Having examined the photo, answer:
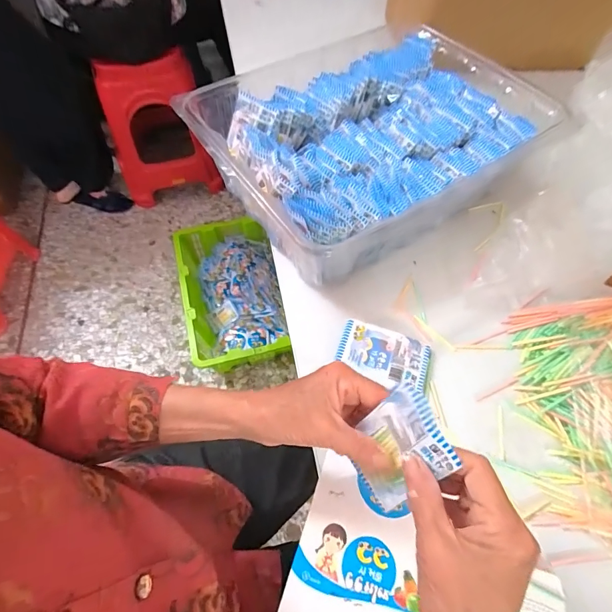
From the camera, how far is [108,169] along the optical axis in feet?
4.836

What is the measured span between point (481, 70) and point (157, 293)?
1.040 m

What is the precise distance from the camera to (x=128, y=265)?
4.262ft

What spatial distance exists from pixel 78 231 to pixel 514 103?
136.1 centimetres

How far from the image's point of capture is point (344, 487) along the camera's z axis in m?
0.393

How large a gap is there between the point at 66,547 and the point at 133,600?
0.207 feet

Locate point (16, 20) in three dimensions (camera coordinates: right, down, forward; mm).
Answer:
(-724, -714, 954)

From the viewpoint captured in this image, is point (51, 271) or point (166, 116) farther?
point (51, 271)

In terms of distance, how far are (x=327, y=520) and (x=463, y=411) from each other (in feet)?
0.633

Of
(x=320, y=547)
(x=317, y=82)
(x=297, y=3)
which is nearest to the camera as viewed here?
(x=320, y=547)

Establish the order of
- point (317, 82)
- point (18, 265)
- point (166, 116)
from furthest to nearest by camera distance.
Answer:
point (18, 265), point (166, 116), point (317, 82)

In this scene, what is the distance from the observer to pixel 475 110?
0.577 metres

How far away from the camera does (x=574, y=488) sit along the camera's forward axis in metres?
0.392

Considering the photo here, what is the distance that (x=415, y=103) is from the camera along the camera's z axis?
0.595 meters

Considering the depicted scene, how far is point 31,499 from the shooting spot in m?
0.228

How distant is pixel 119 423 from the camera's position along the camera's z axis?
316 mm

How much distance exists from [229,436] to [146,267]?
1095 mm

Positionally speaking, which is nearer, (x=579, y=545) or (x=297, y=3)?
(x=579, y=545)

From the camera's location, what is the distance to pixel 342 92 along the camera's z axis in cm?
58.1

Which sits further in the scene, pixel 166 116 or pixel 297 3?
pixel 166 116

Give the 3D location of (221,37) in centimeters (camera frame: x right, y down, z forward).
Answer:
(-24.5, -78.2, 111.1)

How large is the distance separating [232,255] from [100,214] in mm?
574

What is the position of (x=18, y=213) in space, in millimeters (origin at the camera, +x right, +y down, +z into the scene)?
(-1072, -343, 1421)
